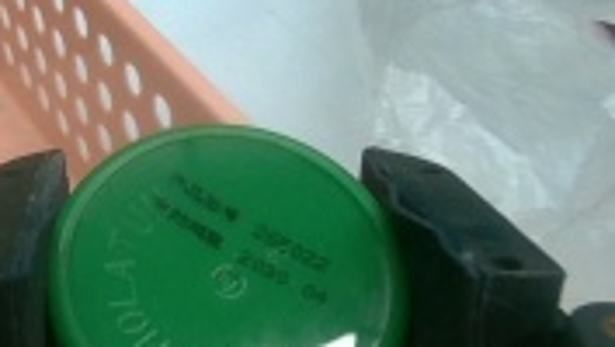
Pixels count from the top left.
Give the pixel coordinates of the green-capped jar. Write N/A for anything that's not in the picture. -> (224,300)
